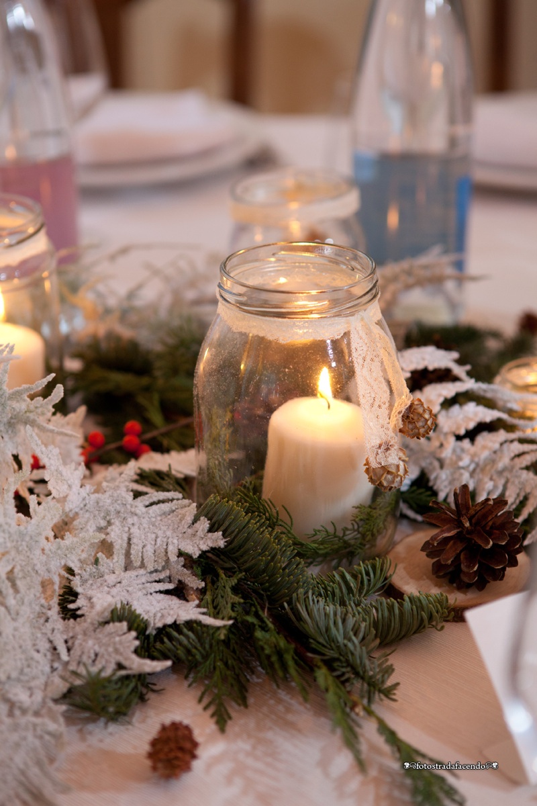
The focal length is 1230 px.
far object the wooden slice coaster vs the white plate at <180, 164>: the white plate
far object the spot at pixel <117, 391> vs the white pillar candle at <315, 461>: the spot at pixel <117, 391>
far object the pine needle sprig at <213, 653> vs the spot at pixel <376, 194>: the spot at pixel <376, 194>
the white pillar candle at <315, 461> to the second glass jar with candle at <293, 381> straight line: 0.040 m
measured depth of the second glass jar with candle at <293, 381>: 0.592 m
